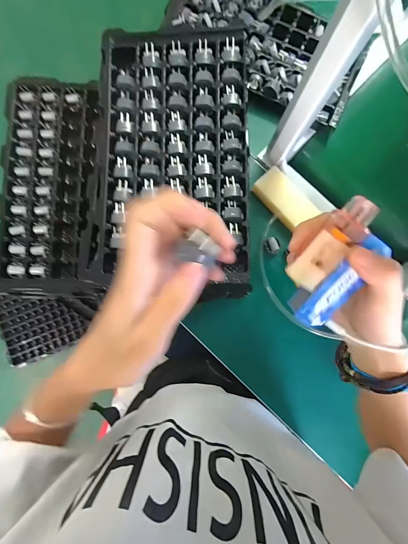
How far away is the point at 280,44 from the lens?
452 millimetres

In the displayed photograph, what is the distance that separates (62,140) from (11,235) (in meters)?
0.17

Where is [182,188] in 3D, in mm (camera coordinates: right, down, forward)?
(-29, -114, 346)

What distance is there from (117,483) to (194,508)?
0.06m

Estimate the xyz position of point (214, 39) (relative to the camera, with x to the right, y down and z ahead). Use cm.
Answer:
(1.4, -31.7, 34.7)

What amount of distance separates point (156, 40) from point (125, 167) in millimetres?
178

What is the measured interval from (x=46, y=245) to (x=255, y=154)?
1.263ft

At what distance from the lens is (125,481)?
0.653 feet

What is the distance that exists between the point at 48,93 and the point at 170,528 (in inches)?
23.04

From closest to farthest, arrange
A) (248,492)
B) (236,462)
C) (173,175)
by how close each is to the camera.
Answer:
(248,492)
(236,462)
(173,175)

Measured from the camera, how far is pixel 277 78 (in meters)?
0.44

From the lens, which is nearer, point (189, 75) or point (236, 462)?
point (236, 462)

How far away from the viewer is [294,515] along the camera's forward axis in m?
0.21

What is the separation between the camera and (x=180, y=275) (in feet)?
0.49

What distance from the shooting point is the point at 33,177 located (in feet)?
1.33

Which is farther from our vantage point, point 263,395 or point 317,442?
point 263,395

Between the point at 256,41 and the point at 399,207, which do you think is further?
the point at 399,207

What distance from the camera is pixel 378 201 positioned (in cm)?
59.3

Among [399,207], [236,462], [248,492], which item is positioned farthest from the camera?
[399,207]

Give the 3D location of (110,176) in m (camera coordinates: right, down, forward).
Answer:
(-0.125, -0.128, 0.342)

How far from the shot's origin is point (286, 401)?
16.25 inches

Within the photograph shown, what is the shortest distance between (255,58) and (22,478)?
25.22 inches

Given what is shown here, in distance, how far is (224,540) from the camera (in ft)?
0.60
